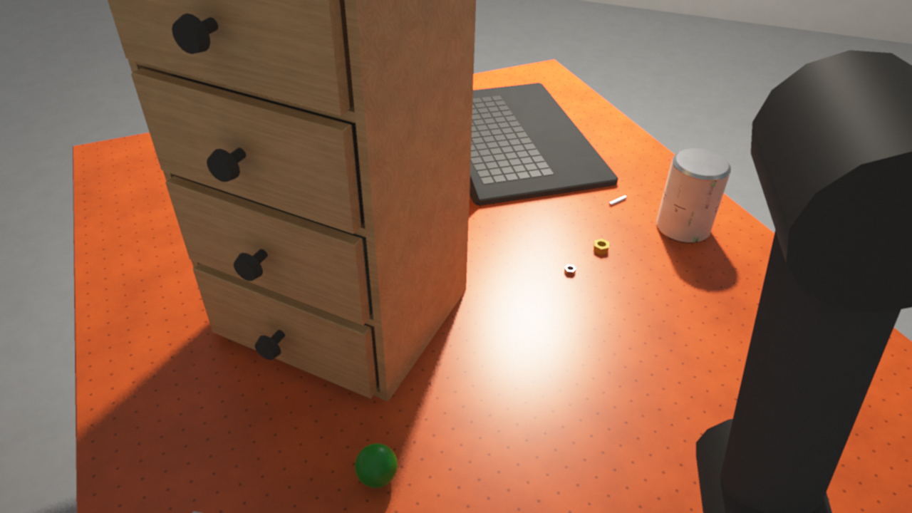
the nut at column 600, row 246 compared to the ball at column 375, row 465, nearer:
The ball.
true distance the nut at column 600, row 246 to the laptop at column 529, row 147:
25.6 cm.
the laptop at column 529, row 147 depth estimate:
108.3 cm.
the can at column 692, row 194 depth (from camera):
87.0 cm.
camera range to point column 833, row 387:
32.8 cm.
